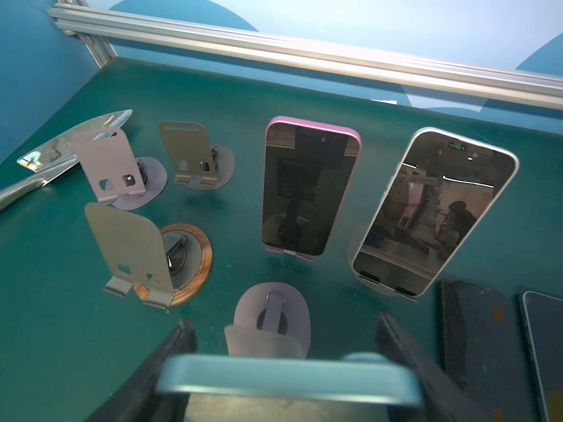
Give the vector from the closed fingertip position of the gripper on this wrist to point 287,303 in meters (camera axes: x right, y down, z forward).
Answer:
(0.009, 0.053, 0.177)

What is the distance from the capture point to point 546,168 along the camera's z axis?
0.36m

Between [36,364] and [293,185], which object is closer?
[293,185]

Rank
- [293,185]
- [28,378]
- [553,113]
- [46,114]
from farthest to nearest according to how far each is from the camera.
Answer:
[46,114] → [553,113] → [28,378] → [293,185]

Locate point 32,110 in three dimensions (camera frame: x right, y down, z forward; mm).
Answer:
(-429, -161, 393)

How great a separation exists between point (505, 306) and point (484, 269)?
0.04 m

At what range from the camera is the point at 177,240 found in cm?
27.9

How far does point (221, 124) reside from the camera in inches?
15.85

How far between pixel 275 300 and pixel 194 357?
21.3 centimetres

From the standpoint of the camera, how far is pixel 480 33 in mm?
326

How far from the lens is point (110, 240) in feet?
0.69

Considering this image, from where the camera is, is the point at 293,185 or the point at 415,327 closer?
the point at 293,185

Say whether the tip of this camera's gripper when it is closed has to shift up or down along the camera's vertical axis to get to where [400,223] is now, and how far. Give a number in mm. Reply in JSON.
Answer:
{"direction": "up", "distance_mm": 34}

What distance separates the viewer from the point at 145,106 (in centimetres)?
42.1

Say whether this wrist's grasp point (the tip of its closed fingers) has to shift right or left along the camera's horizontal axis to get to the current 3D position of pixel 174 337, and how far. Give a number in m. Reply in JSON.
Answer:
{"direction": "left", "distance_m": 0.035}

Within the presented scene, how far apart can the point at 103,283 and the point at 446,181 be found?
0.36m

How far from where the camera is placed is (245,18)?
0.38 m

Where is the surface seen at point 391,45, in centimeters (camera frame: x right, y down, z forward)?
(17.8, -25.0, 36.6)

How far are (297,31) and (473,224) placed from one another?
372 mm

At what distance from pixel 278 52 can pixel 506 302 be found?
17.30 inches

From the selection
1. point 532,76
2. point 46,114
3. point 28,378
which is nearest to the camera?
point 28,378

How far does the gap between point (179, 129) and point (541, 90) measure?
50.6 centimetres

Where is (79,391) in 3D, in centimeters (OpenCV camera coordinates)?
(-19.3, 16.0, 23.8)

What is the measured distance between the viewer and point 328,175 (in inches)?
7.46

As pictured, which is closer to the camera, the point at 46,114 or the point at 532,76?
the point at 532,76

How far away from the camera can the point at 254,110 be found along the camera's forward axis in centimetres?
42.0

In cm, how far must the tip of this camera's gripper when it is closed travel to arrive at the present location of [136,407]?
4.9
